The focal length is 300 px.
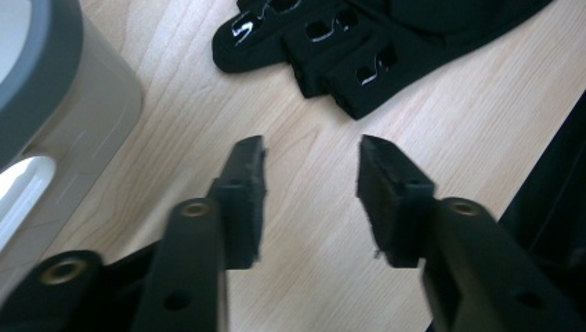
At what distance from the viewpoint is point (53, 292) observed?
0.05 meters

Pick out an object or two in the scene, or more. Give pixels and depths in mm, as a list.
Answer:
- bin wall (75,130): 111 mm

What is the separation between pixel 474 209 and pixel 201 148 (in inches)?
5.28

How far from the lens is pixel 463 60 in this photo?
0.18 meters

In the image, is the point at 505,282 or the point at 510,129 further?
the point at 510,129

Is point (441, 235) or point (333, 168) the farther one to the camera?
point (333, 168)

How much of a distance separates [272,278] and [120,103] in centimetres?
11.8

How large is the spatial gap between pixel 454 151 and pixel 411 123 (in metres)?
0.03

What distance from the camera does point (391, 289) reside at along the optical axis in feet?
0.57

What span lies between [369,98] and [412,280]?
0.356 ft

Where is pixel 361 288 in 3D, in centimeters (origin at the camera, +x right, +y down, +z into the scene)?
(4.0, 7.1, 17.2)

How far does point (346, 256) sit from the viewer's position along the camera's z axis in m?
0.17

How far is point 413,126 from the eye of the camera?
0.583ft

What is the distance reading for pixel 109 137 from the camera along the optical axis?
0.461 feet

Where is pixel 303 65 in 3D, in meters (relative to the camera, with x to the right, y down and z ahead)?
(0.006, -0.053, 0.160)

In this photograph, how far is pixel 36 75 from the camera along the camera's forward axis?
7.6 cm

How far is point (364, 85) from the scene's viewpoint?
163 mm

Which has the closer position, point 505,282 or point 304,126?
point 505,282
